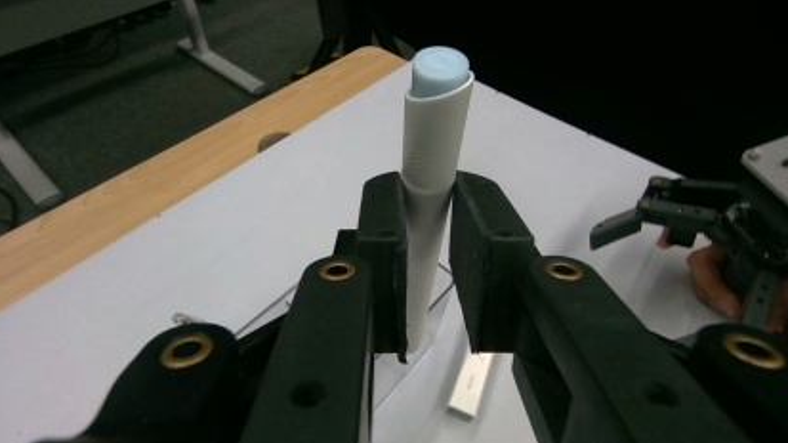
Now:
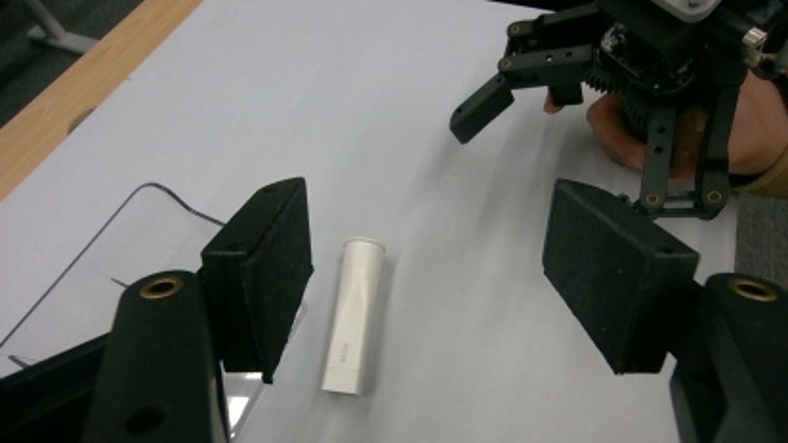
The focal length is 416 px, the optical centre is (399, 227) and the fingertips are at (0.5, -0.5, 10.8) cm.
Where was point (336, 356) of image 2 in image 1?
[463, 383]
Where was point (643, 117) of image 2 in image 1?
[749, 274]
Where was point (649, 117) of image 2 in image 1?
[755, 275]
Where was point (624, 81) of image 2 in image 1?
[738, 243]
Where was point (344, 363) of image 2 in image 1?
[469, 390]
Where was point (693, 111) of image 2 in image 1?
out of view
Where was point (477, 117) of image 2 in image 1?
[609, 234]
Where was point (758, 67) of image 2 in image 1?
out of view
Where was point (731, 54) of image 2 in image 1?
out of view
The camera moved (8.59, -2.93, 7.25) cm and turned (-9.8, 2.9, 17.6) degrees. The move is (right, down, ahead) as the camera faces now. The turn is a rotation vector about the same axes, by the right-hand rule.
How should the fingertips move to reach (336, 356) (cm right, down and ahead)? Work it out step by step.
Match in image 1: (463, 383)
Lens distortion: small
Corrected for the turn = (463, 383) rotated by (9.8, -2.9, -17.6) degrees = (471, 284)
Disparity in x = 471 - 336 = 135 px
Pixels from centre = 471 - 399 = 72 px
Depth = (focal length × move right - pixels from centre × move ahead) / disparity = (416 × 8.59 - 72 × 7.25) / 135 = (3573.44 - 522) / 135 = 3051.44 / 135 = 22.6 cm
Right of the camera = (x - centre x) × depth / focal length = (336 - 399) × 22.6 / 416 = -3.4 cm
Down from the camera = (y - centre y) × depth / focal length = (356 - 227) × 22.6 / 416 = 7.0 cm
From the fingertips = (right, down, depth) - fingertips = (-3.4, 7.0, 22.6) - (0.5, -0.5, 10.8) = (-3.9, 7.5, 11.8) cm
Between the fingers? no
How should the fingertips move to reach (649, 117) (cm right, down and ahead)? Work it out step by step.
Match in image 1: (755, 275)
Lens distortion: small
Corrected for the turn = (755, 275) rotated by (9.8, -2.9, -17.6) degrees = (713, 100)
Disparity in x = 713 - 649 = 64 px
Pixels from centre = 713 - 399 = 314 px
Depth = (focal length × move right - pixels from centre × move ahead) / disparity = (416 × 8.59 - 314 × 7.25) / 64 = (3573.44 - 2276.5) / 64 = 1296.94 / 64 = 20.3 cm
Right of the camera ≈ 12.4 cm
Down from the camera ≈ -5.4 cm
From the fingertips = (right, down, depth) - fingertips = (12.4, -5.4, 20.3) - (0.5, -0.5, 10.8) = (11.9, -4.9, 9.5) cm
Between the fingers? no
